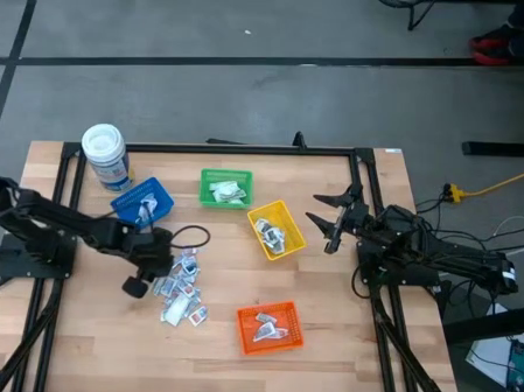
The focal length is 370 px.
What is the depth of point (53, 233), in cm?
91.2
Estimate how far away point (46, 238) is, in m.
0.91
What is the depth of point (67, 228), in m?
0.75
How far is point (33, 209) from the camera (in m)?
0.69
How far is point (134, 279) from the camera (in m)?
0.94
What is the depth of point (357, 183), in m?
0.90
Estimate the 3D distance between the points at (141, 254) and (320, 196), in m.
0.46
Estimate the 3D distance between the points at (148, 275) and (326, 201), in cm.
48.4
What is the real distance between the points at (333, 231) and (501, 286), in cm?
41.0
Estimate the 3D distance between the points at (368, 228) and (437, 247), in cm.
16.0
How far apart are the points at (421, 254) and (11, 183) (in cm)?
89.3
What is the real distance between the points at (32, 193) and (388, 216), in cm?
72.9
